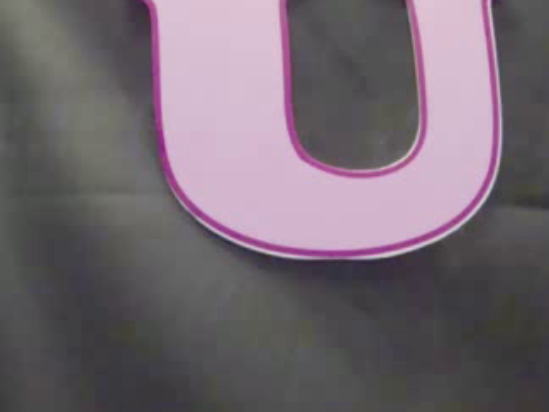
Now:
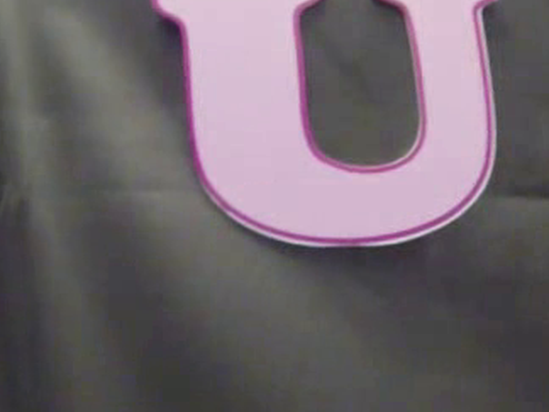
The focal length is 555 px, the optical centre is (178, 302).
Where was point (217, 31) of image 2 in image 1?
[192, 11]
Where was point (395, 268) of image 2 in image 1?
[385, 284]
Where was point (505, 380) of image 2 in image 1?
[498, 403]
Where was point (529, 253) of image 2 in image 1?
[530, 268]
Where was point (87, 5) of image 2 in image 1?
out of view
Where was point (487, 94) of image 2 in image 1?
[492, 92]
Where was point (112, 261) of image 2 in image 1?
[68, 275]
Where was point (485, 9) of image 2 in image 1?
out of view
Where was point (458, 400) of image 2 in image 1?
out of view
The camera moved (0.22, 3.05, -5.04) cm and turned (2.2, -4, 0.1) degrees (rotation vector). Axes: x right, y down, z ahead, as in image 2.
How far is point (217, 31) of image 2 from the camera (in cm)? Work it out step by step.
In image 1: (192, 11)
Lens distortion: too large to triangulate
Depth ≈ 41.6 cm
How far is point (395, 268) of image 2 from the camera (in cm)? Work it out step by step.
In image 1: (385, 284)
Lens distortion: too large to triangulate
Depth ≈ 42.8 cm
